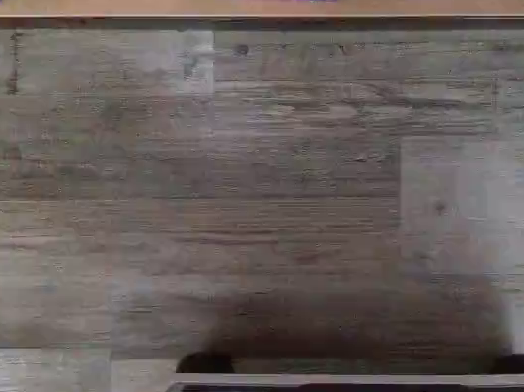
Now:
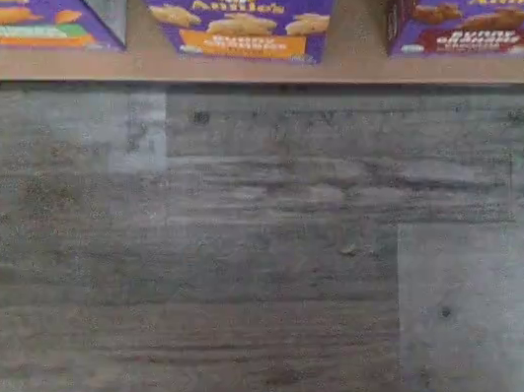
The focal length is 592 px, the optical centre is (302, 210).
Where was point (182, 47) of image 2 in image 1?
out of view
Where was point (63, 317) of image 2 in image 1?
[136, 208]
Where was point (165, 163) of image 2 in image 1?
[213, 87]
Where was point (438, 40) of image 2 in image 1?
out of view
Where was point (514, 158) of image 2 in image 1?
[499, 81]
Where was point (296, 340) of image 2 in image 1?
[318, 228]
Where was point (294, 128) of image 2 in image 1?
[317, 57]
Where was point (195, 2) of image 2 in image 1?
out of view
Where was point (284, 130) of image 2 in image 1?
[309, 59]
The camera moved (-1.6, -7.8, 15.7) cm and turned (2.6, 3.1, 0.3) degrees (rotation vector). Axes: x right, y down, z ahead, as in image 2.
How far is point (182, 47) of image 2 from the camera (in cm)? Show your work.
In image 1: out of view, so can't triangulate
Depth by eye ≈ 54.4 cm
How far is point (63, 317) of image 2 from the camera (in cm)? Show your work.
In image 1: (136, 208)
Lens distortion: small
With the camera's turn undone = (136, 208) rotated by (-2.6, -3.1, -0.3) degrees = (101, 236)
Parallax in y = 236 − 317 = -81 px
Pixels from centre = 236 − 210 = 26 px
Depth = (focal length × move down − pixels from centre × move ahead) / parallax = (592 × (-7.8) − 26 × 15.7) / (-81) = (-4617.6 − 408.2) / (-81) = -5025.8 / (-81) = 62.0 cm
